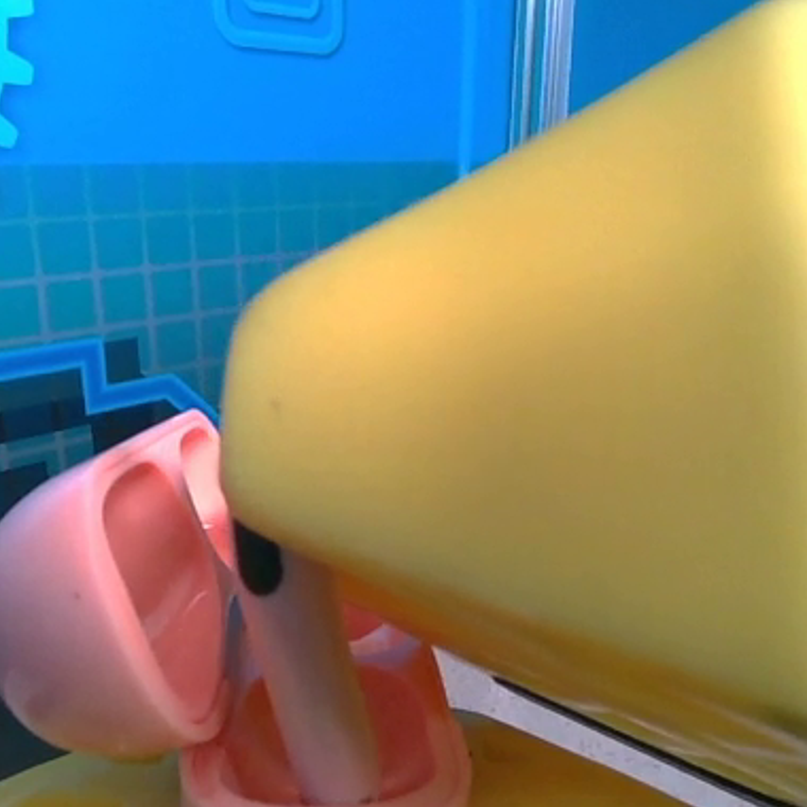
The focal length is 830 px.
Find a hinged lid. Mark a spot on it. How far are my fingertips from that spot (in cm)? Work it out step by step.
Where the fingertips would meet: pixel (321, 761), depth ~ 9.3 cm
Hinged lid: pixel (88, 629), depth ~ 5.0 cm
Forward = object depth - fingertip depth = 5.0 - 9.3 = -4.3 cm
Right of the fingertips ~ -1.5 cm
Down from the fingertips ~ -2.4 cm
Distance = sqrt(forward**2 + right**2 + down**2) = sqrt((-4.3)**2 + (-1.5)**2 + (-2.4)**2) = 5.1 cm
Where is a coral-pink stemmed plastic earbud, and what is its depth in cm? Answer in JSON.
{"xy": [321, 693], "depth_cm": 6.1}
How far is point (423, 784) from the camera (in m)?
0.066
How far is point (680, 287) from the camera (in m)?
0.035
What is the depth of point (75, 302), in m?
0.523
